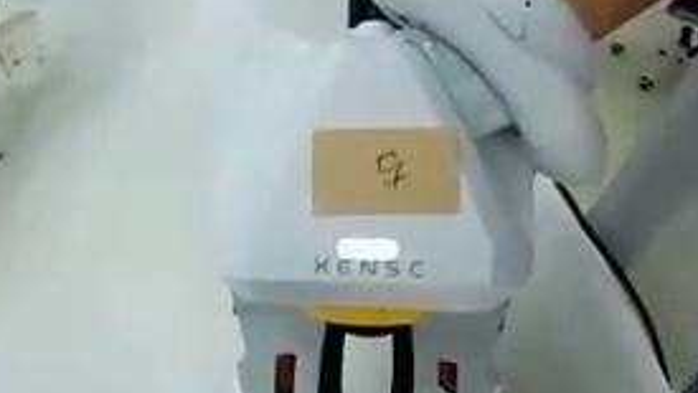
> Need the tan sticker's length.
It measures roughly 2.5 cm.
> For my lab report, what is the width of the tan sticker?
Around 1.5 cm, I'd say.
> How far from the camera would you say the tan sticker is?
Estimated at 9.3 cm.
